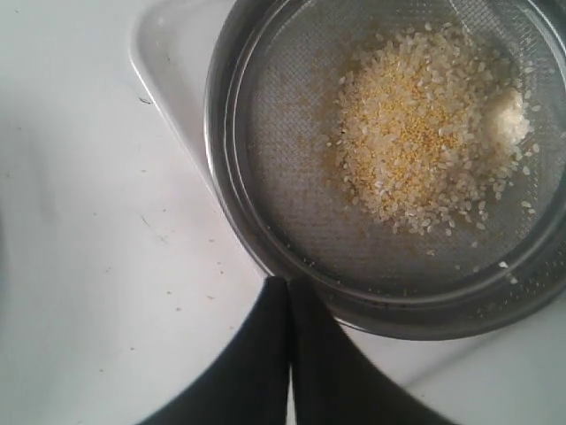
Please tell me the depth of the white tray @ 172,74 as seen from the camera. Tell me briefly.

Maybe 259 millimetres.

Say the depth of the grains @ 416,133. Tell me briefly.

Roughly 237 millimetres from the viewpoint.

What depth would a depth sensor at the camera report for the surface at 312,397? Tell me briefly.

Approximately 66 millimetres.

Estimate the distance that separates the surface at 556,77 and the white tray @ 172,74. Tell me briefly.

That's roughly 217 millimetres.

How far does the surface at 114,165 lie from the point of view of this shot? Tell me briefly.

259 millimetres or so.

Under 500 millimetres from the camera, the surface at 507,98? Reply YES or NO.

YES

Let me know the depth of the surface at 556,77. Tell me briefly.

Close to 244 millimetres.

Compute the depth of the surface at 321,92 in camera coordinates. Tell me briefly.

Around 255 millimetres.

